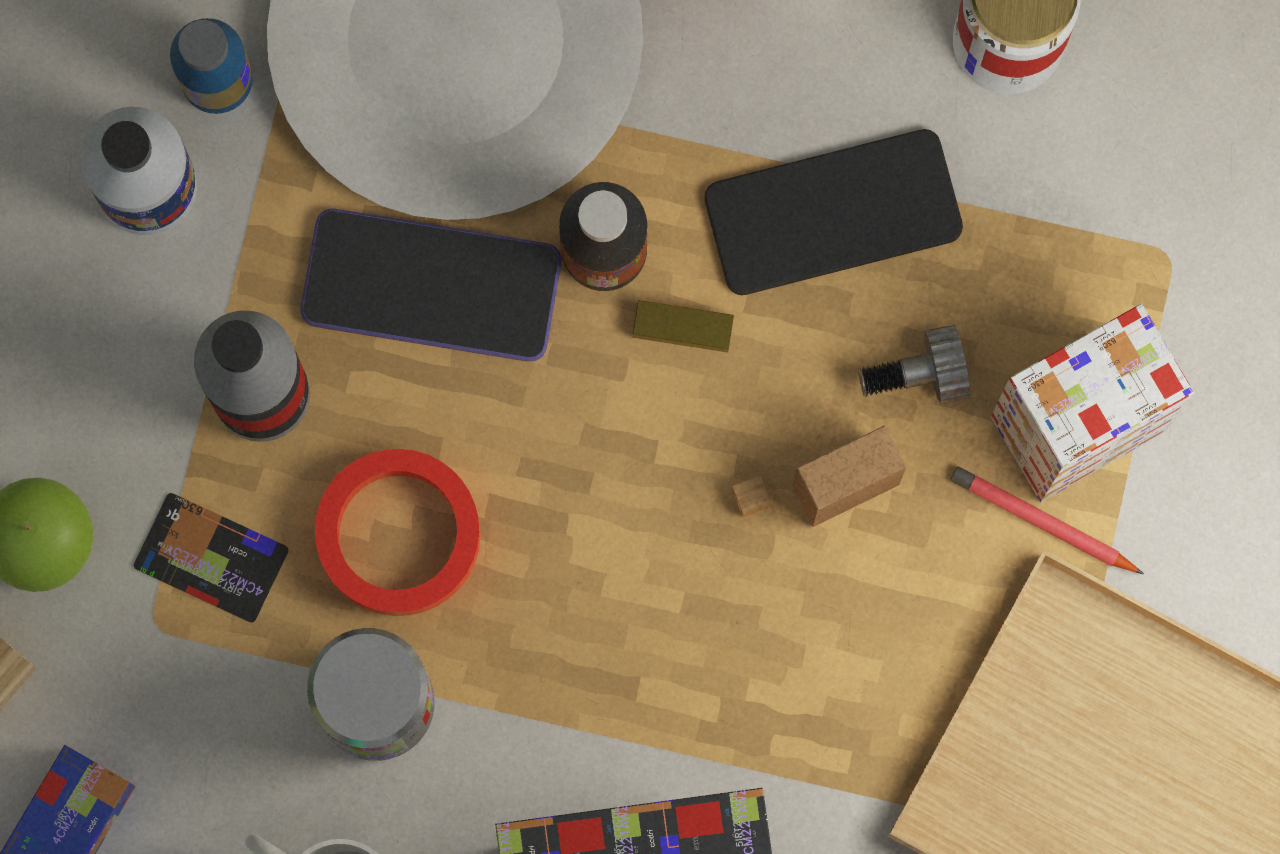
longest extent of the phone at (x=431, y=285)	0.16 m.
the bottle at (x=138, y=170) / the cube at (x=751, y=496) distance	0.44 m.
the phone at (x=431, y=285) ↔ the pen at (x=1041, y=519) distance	0.42 m.
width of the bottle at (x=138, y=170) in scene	0.06 m.
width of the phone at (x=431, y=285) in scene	0.08 m.
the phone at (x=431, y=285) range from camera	3.16 m.
